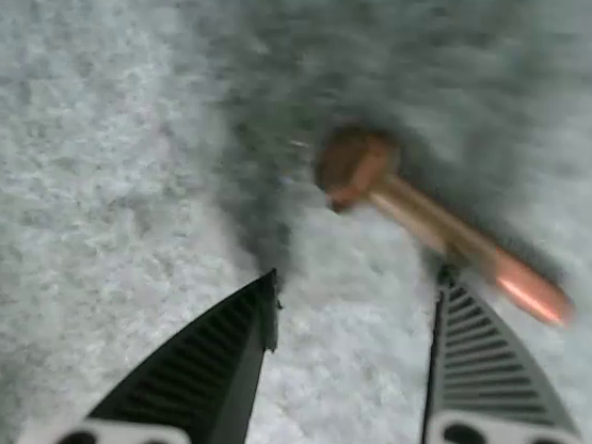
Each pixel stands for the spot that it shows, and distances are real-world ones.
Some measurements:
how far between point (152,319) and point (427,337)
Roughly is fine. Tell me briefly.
I get 7 centimetres.
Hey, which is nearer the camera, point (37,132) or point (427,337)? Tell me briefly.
That would be point (37,132).
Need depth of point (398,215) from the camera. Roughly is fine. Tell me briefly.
Close to 11 centimetres.
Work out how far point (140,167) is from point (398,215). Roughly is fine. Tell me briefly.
Straight line: 6 centimetres.
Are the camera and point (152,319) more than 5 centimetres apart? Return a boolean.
true
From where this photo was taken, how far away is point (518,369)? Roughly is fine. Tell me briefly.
That's 8 centimetres.
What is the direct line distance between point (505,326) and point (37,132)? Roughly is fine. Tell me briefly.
Best guess: 11 centimetres.
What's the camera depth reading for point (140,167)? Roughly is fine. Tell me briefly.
Somewhere near 11 centimetres.
